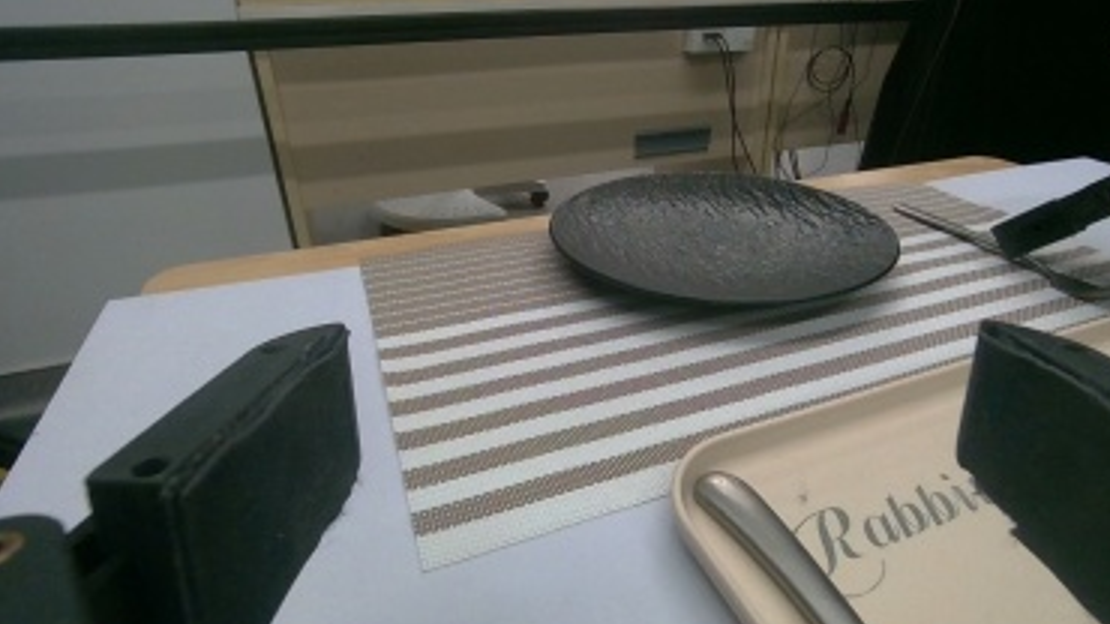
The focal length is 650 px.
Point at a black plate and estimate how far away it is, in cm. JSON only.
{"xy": [697, 238], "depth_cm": 41.8}
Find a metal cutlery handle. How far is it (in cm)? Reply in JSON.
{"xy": [727, 496], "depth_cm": 21.9}
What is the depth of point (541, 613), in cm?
18.9
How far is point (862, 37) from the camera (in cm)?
167.8
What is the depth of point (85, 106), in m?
1.12
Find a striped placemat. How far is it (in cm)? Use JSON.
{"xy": [559, 379], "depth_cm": 29.3}
